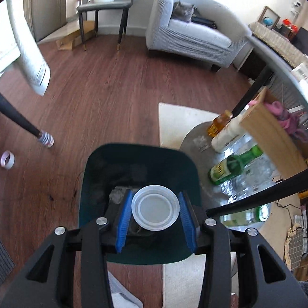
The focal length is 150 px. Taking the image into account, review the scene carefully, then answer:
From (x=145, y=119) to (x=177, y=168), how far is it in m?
0.39

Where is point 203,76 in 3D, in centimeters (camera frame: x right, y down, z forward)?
(38.1, -59.6, 95.9)

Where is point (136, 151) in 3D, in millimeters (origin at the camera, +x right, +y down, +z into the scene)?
(-35, -6, 299)

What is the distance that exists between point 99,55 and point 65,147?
0.79 m

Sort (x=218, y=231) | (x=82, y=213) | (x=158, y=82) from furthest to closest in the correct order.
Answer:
(x=158, y=82) → (x=82, y=213) → (x=218, y=231)

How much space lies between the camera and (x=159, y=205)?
12.3 cm

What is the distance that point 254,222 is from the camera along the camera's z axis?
0.27 metres

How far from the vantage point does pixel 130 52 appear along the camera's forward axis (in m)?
0.94

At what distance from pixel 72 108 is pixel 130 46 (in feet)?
2.69

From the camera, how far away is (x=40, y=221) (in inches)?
15.10

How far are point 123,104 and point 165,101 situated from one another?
21.9 cm

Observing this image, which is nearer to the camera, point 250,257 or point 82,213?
point 250,257

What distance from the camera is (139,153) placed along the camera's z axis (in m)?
0.31

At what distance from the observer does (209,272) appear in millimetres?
41

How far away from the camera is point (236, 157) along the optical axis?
1.162 feet

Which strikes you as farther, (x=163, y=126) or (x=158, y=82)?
(x=158, y=82)

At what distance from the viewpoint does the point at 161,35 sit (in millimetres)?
716
